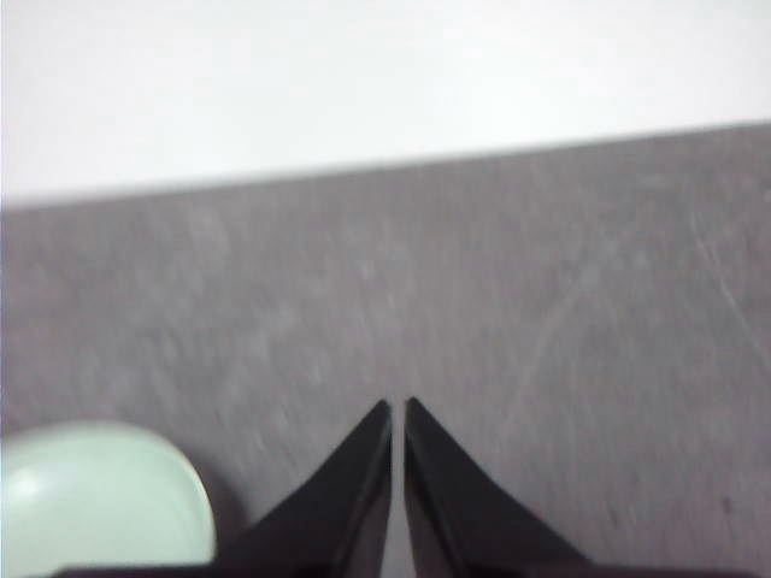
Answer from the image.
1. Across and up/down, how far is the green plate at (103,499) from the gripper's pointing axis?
161 millimetres left, then 145 millimetres down
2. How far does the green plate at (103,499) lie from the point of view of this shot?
299 millimetres
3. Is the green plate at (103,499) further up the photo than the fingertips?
no
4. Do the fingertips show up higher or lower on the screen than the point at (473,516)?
higher
